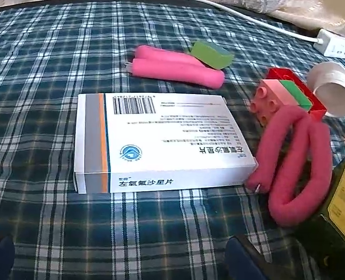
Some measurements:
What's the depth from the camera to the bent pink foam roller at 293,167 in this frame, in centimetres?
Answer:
14.5
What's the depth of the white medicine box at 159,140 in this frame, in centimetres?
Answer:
13.7
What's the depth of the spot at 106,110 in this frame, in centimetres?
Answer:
14.6
